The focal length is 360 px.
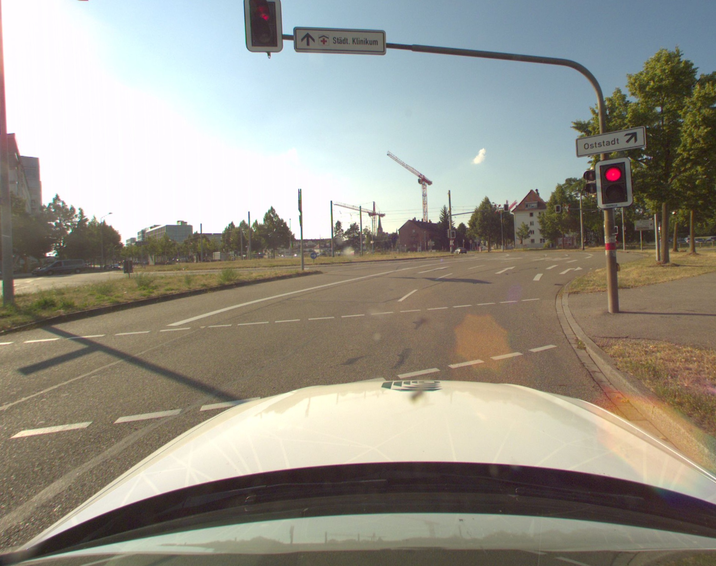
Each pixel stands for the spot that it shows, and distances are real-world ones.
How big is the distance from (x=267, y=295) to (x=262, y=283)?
16.0ft

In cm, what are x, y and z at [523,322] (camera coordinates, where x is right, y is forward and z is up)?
(326, 673, -77)

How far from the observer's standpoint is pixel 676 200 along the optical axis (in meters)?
15.9

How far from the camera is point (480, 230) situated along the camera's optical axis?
73752 mm

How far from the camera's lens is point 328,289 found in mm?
13724

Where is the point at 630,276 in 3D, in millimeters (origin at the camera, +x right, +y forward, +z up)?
(10294, 12281, 186)

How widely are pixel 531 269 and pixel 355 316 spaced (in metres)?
14.6

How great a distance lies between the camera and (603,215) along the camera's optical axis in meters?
57.3

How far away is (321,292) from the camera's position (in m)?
12.9

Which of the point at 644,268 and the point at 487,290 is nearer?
the point at 487,290

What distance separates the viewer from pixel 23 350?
22.0 ft

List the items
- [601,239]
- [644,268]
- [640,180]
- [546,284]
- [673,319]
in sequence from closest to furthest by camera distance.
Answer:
[673,319] → [546,284] → [640,180] → [644,268] → [601,239]

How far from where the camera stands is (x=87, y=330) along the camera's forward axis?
8183mm

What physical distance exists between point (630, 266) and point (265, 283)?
1760 cm

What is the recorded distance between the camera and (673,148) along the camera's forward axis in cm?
1265

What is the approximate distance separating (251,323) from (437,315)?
12.8 feet

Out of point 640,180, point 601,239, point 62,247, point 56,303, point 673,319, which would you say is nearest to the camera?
point 673,319

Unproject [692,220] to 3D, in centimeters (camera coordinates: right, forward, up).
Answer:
(2258, 2093, 407)

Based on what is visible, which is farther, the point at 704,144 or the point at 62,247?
the point at 62,247

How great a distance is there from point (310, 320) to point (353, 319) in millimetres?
910

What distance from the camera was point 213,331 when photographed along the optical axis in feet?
23.5

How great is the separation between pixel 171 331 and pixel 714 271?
17802 millimetres

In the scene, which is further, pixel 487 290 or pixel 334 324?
pixel 487 290
